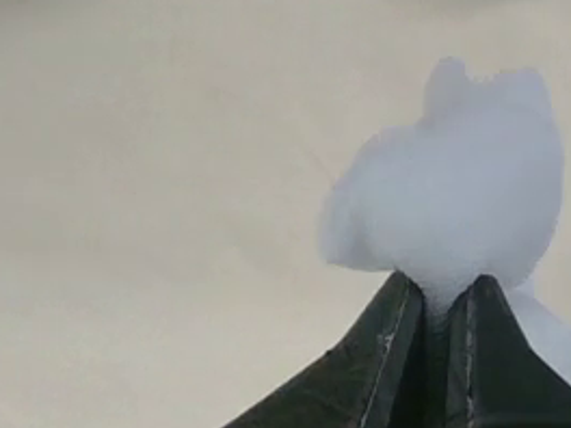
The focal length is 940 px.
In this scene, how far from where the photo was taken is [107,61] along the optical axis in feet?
0.85

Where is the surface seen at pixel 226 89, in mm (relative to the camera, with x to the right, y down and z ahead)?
(-15, -34, 263)

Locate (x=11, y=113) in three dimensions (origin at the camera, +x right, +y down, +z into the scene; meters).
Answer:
(-0.070, -0.027, 0.264)

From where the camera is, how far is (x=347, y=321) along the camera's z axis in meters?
0.29

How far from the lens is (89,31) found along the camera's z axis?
256 millimetres

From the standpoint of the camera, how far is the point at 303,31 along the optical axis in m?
0.26

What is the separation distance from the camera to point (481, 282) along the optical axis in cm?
13.2

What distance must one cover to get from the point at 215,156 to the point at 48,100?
45 millimetres

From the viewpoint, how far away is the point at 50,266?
28.2 cm

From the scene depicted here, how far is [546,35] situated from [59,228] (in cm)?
14.7

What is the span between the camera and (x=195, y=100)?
0.26 m

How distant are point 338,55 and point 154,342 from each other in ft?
0.34

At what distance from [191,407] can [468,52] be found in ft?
0.45

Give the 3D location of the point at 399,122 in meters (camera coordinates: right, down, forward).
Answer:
(0.033, -0.026, 0.268)

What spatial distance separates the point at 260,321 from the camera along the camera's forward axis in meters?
0.29

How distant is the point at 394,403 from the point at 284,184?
0.615 ft

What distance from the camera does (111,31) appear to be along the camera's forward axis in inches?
10.07
